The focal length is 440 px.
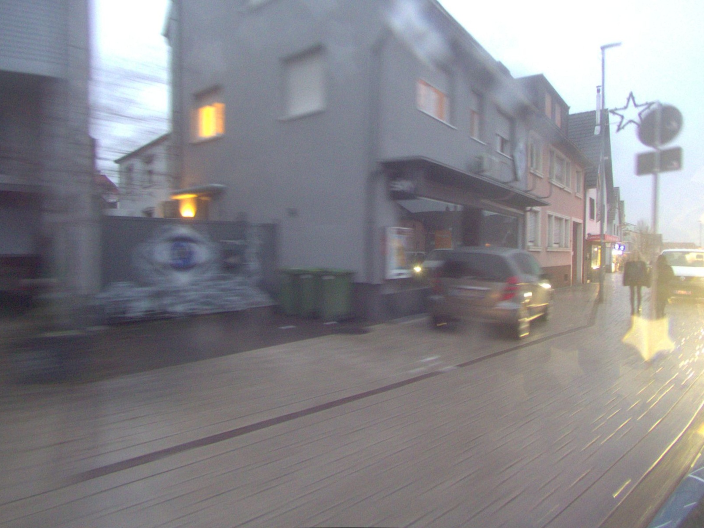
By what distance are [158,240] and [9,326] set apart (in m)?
2.84

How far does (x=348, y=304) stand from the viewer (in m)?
9.12

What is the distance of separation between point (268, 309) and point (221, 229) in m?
2.18

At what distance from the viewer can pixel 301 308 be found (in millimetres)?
9802

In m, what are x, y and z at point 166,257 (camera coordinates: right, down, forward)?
(-3.83, -0.13, 9.04)

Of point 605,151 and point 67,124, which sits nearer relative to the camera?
point 67,124

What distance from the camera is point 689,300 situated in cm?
1564

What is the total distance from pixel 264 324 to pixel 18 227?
4.43m

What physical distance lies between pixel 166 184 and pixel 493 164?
29.1ft

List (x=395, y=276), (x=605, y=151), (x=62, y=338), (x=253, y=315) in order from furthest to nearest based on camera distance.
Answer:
1. (x=605, y=151)
2. (x=253, y=315)
3. (x=395, y=276)
4. (x=62, y=338)

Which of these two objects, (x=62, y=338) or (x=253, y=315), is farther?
(x=253, y=315)

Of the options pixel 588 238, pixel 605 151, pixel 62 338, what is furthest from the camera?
pixel 605 151

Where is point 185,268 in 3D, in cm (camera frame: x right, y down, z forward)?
(-352, 8, 922)

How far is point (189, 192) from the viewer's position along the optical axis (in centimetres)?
1280

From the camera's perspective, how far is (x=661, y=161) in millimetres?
6448

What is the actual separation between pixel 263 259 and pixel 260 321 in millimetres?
2172

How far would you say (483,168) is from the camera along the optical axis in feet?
34.8

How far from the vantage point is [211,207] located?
12.6 meters

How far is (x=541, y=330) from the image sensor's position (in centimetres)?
847

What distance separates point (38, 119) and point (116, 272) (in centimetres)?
454

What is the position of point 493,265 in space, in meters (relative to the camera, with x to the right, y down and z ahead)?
(2.49, 0.03, 7.67)

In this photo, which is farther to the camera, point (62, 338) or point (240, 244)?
point (240, 244)

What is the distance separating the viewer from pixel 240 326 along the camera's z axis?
8369 mm
